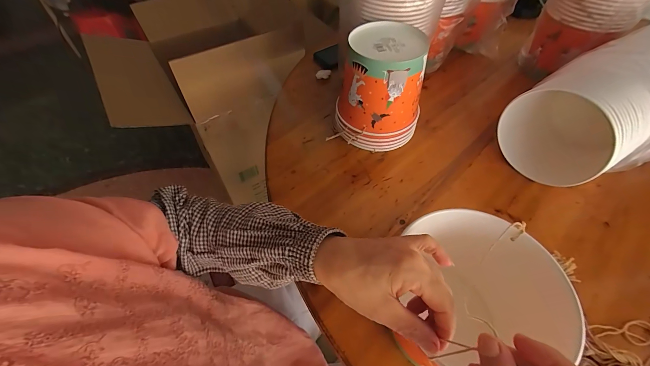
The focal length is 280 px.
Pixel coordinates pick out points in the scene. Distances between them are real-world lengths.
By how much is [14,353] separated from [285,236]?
0.18 metres

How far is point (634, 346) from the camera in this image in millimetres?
344

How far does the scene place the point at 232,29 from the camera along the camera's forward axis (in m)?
1.29

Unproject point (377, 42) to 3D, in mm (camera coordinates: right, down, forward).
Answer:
(88, -238, 471)

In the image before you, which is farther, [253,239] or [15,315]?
[253,239]

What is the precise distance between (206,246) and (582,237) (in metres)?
0.55

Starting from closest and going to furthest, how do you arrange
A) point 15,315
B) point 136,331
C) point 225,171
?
point 15,315, point 136,331, point 225,171

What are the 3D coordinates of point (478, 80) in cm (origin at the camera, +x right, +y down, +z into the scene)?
(38.9, -25.9, 70.7)

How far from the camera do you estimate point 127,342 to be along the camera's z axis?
0.21 meters

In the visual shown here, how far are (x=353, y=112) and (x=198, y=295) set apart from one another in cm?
37.4

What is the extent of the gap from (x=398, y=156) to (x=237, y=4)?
1.11 meters

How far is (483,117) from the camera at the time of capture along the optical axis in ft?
2.00

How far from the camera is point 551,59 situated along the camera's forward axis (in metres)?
0.64

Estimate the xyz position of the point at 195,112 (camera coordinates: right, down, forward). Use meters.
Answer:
(-0.364, -0.199, 0.785)

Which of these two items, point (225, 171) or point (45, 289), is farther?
point (225, 171)

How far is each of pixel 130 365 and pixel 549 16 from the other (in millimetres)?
937

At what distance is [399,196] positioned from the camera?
0.49m

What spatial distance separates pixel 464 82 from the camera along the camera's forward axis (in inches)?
27.50

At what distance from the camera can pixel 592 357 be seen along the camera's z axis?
12.92 inches

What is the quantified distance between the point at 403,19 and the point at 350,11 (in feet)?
0.33

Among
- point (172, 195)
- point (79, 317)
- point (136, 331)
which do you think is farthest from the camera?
point (172, 195)

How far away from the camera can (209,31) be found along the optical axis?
1.21 m

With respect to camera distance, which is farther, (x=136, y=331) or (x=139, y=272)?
(x=139, y=272)
